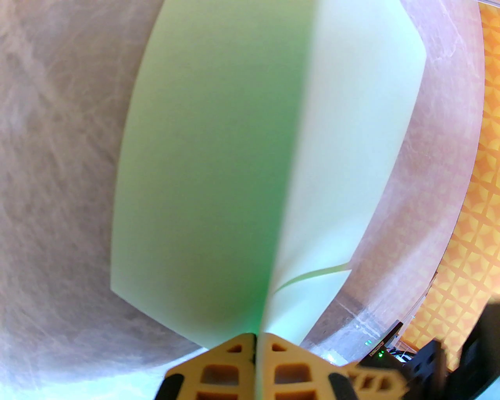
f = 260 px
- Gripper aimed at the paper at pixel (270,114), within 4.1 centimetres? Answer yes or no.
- no
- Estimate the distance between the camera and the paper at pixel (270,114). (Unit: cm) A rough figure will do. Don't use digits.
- six centimetres
